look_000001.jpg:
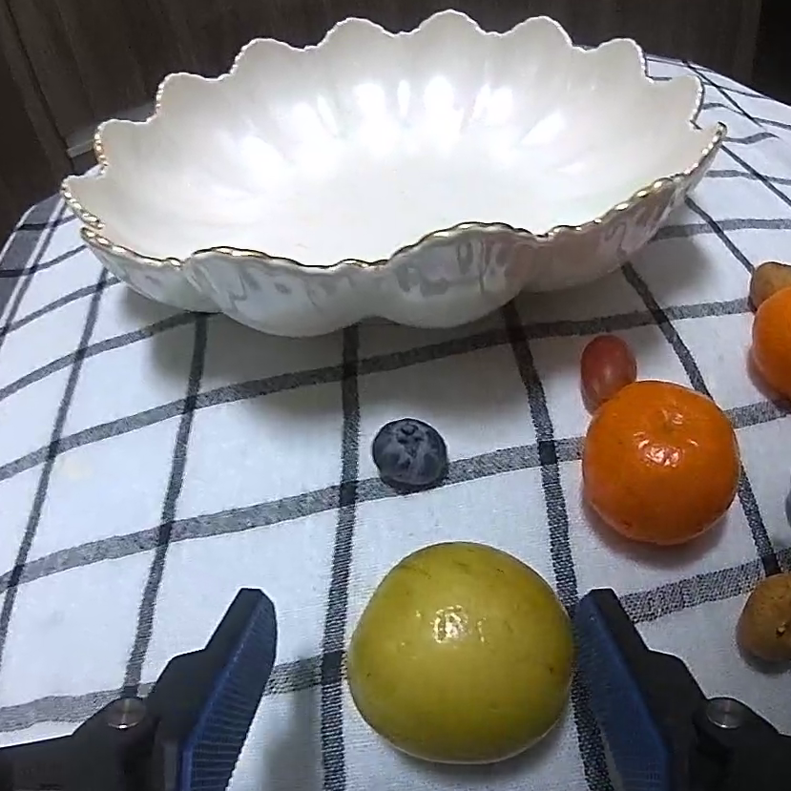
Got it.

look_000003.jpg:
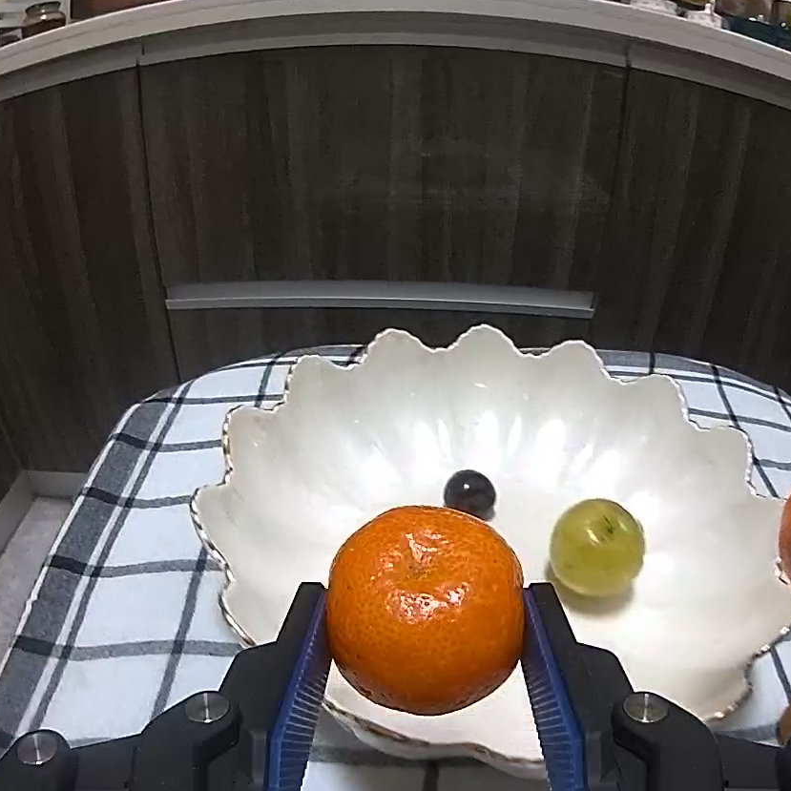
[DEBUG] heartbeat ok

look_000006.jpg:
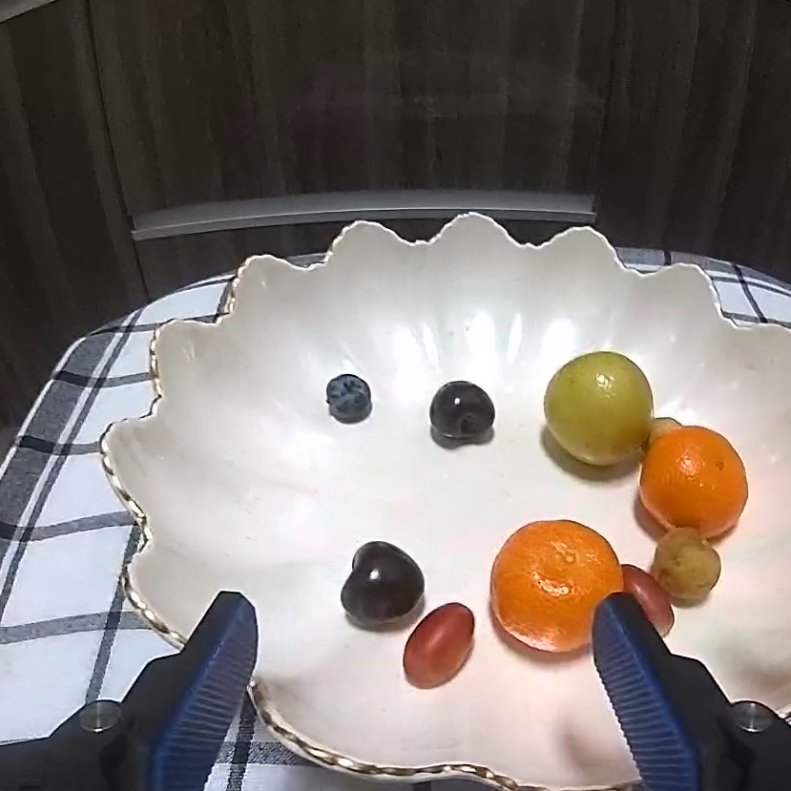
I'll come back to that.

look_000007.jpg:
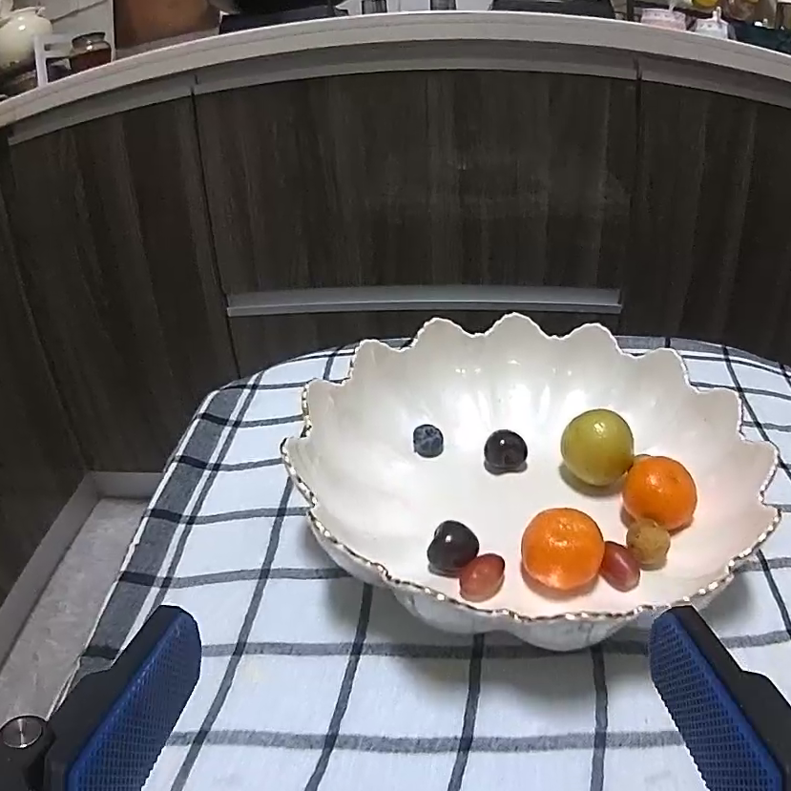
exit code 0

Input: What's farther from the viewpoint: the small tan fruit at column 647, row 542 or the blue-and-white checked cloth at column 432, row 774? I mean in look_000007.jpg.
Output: My answer is the small tan fruit.
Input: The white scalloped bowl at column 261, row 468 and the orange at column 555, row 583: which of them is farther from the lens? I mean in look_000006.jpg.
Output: The farther one is the white scalloped bowl.
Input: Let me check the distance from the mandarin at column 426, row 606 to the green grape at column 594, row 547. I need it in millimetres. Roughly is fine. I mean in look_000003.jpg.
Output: Somewhere around 176 mm.
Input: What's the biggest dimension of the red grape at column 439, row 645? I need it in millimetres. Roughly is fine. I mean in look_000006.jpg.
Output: Roughly 31 mm at its longest.
